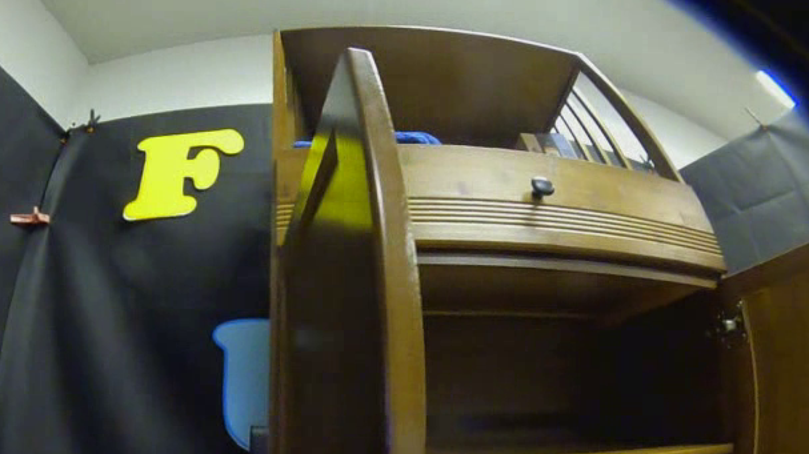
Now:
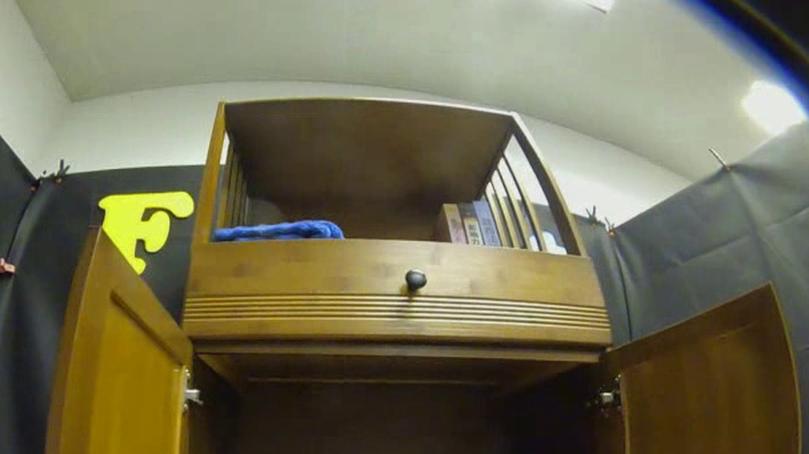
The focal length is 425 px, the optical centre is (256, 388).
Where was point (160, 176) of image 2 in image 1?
[202, 117]
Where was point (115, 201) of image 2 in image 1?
[156, 143]
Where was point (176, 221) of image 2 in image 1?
[226, 158]
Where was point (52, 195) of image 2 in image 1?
[85, 144]
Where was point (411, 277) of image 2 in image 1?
[535, 184]
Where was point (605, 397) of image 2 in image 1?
[728, 325]
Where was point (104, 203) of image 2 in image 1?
[144, 145]
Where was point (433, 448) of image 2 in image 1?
[534, 390]
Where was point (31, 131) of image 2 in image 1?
[54, 87]
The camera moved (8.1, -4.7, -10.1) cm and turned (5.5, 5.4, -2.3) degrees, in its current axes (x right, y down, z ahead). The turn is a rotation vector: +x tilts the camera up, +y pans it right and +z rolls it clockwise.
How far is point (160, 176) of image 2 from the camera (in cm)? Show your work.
Match in image 1: (202, 117)
Lens distortion: too large to triangulate
Depth: about 112.6 cm
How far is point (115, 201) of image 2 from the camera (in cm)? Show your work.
Match in image 1: (156, 143)
Lens distortion: too large to triangulate
Depth: about 109.9 cm
